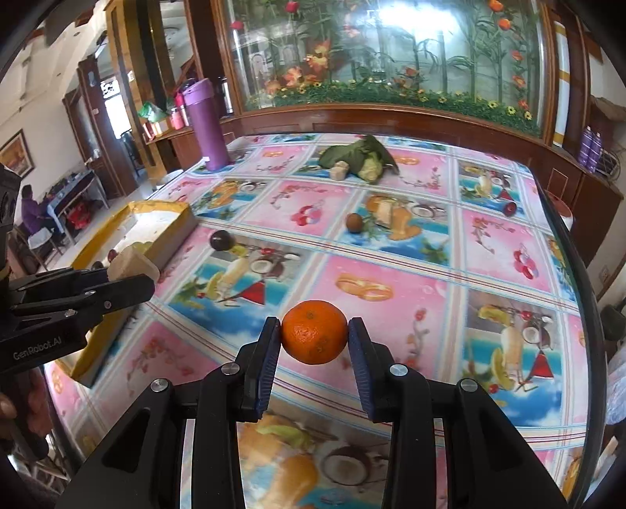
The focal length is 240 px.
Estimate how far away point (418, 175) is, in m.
0.36
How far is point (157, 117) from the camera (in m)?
1.39
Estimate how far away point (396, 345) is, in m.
0.17
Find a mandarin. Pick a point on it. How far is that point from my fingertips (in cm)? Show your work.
Where the fingertips would meet: pixel (313, 327), depth ≈ 12.9 cm
Mandarin: pixel (314, 332), depth ≈ 10.8 cm
Ahead = object depth - fingertip depth = 10.8 - 12.9 = -2.1 cm
Right of the fingertips ≈ 0.0 cm
Down from the fingertips ≈ -0.4 cm
Straight-line distance = sqrt(ahead^2 + right^2 + down^2) = sqrt((-2.1)^2 + 0.0^2 + (-0.4)^2) = 2.1 cm
